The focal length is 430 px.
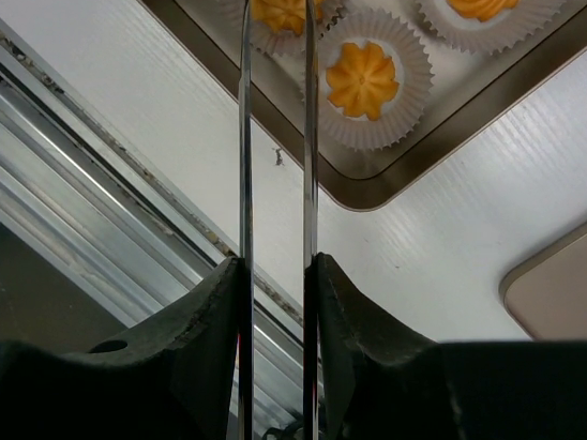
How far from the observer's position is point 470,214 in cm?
27.8

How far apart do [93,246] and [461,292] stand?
280 mm

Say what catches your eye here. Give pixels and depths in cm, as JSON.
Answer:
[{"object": "flat tan lid", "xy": [582, 281], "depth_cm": 28.5}]

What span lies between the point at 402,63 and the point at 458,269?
148 mm

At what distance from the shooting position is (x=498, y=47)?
211 millimetres

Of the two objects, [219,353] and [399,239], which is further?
[399,239]

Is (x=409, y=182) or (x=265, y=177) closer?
(x=409, y=182)

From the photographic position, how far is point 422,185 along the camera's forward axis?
0.901ft

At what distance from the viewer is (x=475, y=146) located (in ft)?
0.851

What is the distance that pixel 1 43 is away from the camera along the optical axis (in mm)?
272

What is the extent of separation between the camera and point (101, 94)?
276 mm

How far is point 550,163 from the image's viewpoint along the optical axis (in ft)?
0.844

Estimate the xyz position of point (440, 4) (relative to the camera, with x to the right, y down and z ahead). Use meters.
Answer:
(0.079, -0.116, 0.224)

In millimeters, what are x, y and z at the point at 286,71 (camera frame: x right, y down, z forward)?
(-4, -90, 254)

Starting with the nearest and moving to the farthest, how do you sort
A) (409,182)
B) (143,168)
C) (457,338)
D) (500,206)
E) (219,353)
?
(219,353) < (409,182) < (500,206) < (143,168) < (457,338)

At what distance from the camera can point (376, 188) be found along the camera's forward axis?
0.824 ft

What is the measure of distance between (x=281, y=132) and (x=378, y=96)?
0.194 ft

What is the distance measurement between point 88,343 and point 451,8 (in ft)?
1.232
